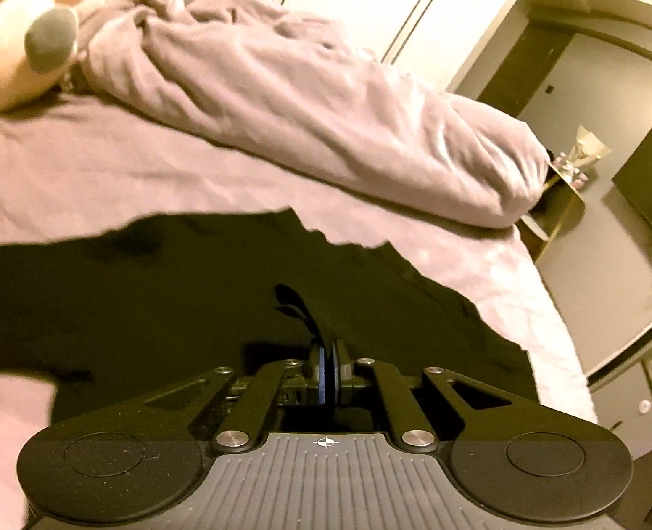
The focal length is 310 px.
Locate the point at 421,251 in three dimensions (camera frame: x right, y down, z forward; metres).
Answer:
(0.140, -0.020, 0.447)

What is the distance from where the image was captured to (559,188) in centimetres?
182.0

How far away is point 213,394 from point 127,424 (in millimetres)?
26

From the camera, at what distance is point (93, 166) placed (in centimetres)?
28.7

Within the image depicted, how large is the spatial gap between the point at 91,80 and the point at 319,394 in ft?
1.978

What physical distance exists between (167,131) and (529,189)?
0.656m

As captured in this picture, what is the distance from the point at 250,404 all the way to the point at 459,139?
0.567 metres

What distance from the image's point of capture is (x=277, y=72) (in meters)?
0.433

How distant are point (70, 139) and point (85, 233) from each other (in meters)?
0.196

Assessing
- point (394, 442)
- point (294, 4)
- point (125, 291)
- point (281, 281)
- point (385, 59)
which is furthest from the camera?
point (385, 59)

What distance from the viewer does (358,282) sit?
0.331 m

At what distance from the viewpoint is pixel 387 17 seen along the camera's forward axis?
1.485 metres

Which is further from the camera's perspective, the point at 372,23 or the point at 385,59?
the point at 385,59

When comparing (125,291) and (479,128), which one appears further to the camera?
(479,128)

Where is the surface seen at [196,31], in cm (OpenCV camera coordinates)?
(-21.8, -39.8, 39.3)

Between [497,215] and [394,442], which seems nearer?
[394,442]

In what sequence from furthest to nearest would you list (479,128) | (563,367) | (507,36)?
(507,36) → (479,128) → (563,367)

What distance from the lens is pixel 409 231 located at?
47.4cm

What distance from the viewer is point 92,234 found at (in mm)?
237

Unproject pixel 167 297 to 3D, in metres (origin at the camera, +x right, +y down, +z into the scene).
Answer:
(-0.126, 0.025, 0.228)

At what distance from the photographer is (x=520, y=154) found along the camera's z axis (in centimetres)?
51.0

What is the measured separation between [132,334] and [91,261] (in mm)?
89

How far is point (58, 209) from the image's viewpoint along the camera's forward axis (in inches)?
9.09
